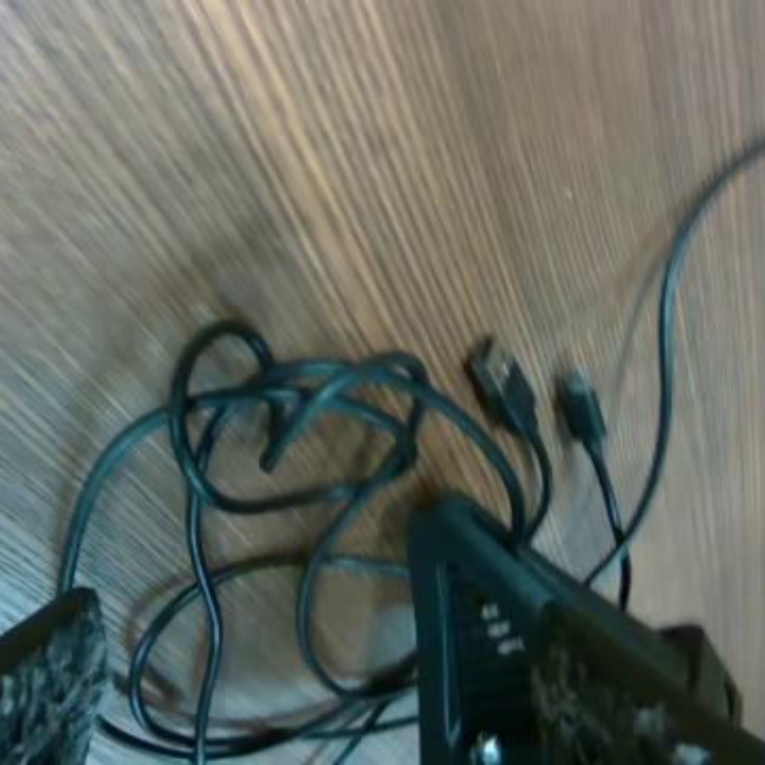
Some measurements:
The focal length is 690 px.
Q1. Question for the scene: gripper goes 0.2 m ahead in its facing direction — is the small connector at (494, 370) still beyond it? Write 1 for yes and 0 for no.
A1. 0

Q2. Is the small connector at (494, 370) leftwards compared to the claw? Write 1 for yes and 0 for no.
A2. 0

